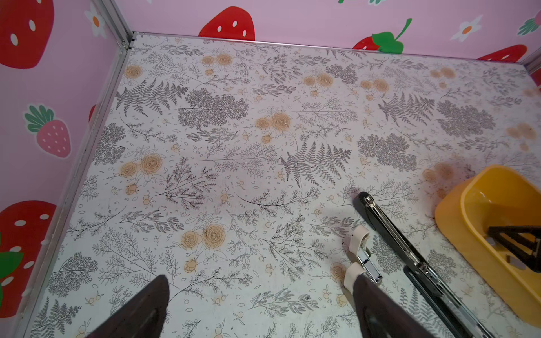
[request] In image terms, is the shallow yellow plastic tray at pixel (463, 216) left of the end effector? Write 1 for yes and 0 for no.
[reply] 0
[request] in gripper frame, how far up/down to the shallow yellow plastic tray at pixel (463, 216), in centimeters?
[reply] Shift 10.0 cm down.
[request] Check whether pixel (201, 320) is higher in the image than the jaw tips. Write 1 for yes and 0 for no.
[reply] 0.
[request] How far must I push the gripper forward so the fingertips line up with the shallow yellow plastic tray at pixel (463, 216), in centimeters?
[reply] I'd say 17.8 cm.
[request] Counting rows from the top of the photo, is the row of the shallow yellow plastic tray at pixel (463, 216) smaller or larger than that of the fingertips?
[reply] The row number is smaller for the shallow yellow plastic tray at pixel (463, 216).
